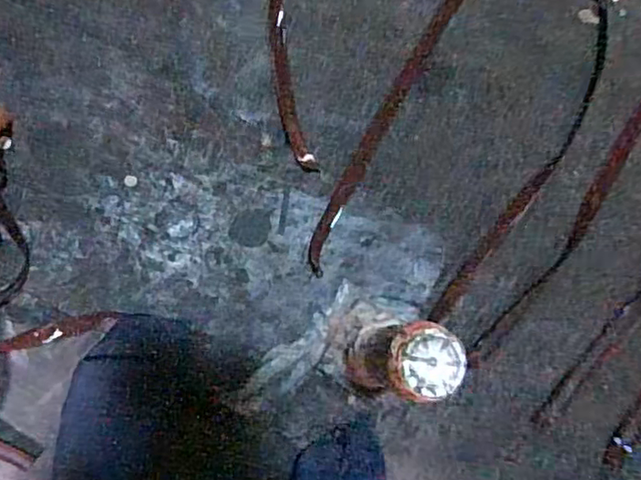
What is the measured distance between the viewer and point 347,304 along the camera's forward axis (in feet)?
1.863

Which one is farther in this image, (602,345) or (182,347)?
(602,345)

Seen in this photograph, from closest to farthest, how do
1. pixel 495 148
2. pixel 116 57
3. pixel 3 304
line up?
pixel 3 304
pixel 116 57
pixel 495 148

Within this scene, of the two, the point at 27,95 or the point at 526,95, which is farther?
the point at 526,95

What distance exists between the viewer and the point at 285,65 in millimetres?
587

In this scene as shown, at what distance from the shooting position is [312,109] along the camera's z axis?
1.921 ft

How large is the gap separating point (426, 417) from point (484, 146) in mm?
268

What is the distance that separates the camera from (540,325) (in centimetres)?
61.0

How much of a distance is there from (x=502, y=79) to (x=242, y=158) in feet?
0.885

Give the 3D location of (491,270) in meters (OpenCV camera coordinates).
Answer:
(0.162, 0.029, 0.606)

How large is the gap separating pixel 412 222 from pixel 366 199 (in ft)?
0.167

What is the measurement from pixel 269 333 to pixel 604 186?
356 mm

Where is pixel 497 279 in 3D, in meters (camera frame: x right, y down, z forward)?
(0.168, 0.039, 0.606)

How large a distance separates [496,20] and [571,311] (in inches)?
11.70

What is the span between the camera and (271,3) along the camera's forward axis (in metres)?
0.590

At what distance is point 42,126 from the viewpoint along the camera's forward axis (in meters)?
0.514

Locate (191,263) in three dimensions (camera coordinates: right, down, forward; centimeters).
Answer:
(-12.2, 2.2, 54.3)

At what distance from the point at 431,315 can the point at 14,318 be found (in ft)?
1.278

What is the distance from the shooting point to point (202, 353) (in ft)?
1.788

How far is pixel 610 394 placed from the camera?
60.7 centimetres

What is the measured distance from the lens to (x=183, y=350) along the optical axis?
1.772 ft

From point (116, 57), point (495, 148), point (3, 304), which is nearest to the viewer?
point (3, 304)

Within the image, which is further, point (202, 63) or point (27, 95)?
point (202, 63)
